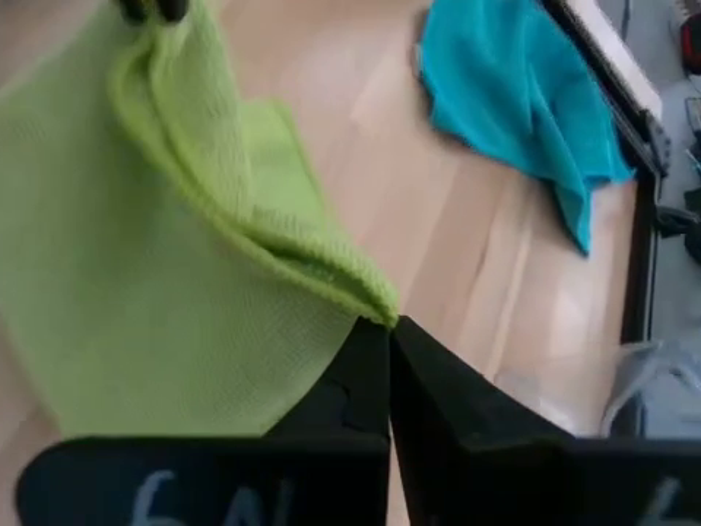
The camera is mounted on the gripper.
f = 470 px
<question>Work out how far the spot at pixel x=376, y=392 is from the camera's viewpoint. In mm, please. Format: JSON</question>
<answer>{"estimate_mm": 72}</answer>
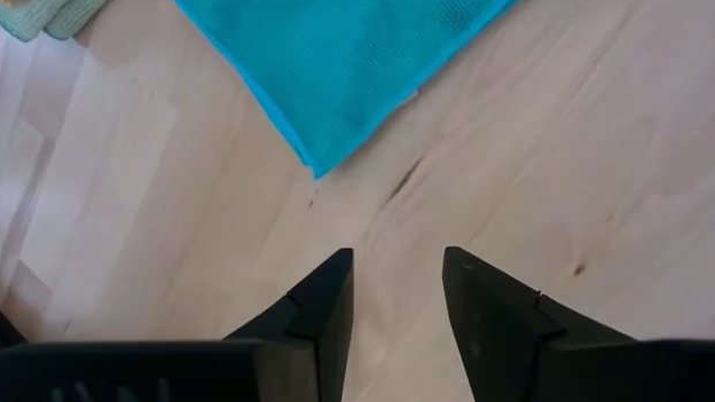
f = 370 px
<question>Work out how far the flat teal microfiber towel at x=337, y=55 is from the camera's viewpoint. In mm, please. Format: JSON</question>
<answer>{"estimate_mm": 181}</answer>
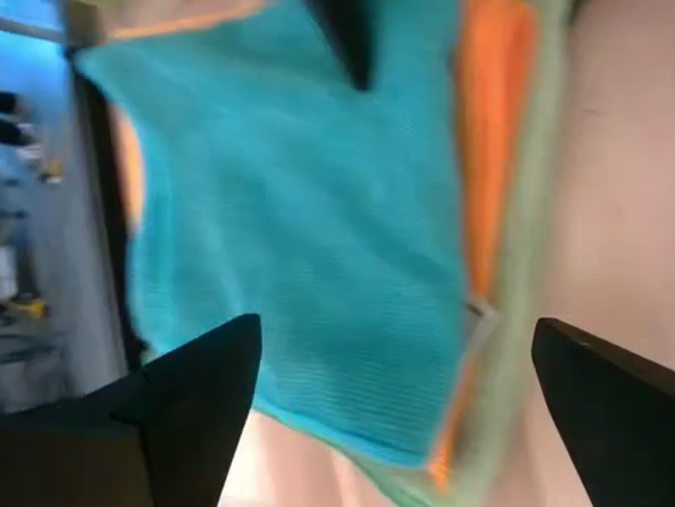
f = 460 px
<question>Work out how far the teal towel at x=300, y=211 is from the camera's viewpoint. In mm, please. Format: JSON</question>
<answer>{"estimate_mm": 172}</answer>
